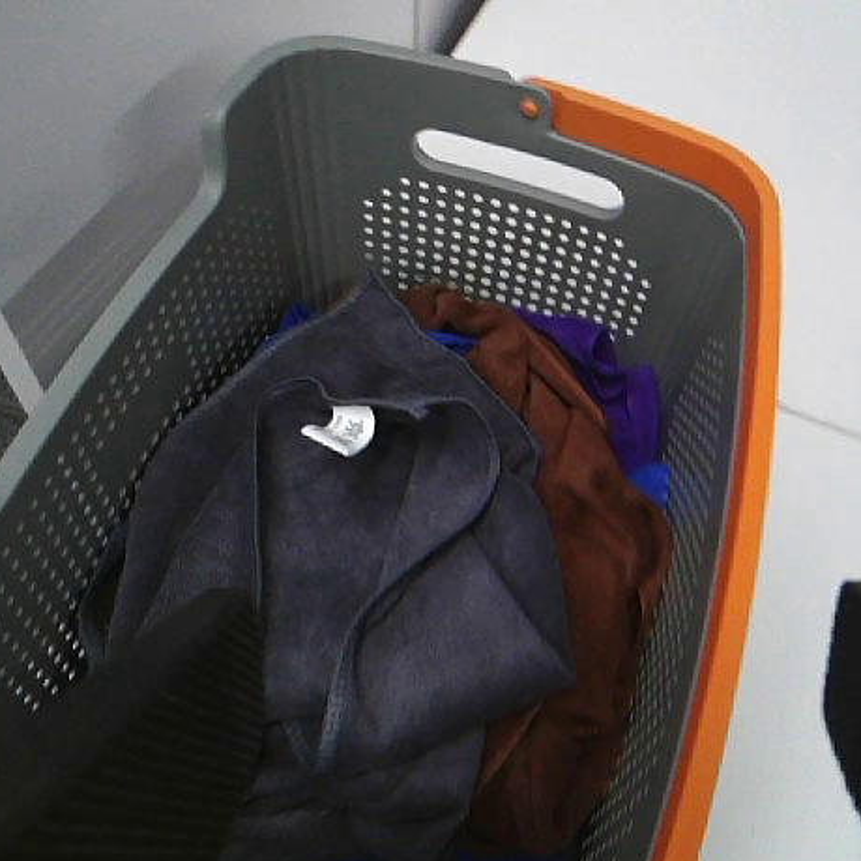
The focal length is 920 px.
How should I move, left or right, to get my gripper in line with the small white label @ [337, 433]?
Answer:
Left.
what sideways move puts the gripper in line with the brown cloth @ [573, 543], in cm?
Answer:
Right by 1.9 cm.
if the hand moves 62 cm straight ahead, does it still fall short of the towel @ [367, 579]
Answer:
No.
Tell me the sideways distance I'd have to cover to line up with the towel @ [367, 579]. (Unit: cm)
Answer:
Left by 7.5 cm.
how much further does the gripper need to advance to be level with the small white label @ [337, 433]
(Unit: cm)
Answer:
Approx. 29.8 cm.
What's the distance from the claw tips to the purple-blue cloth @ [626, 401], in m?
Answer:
Approx. 0.441 m.
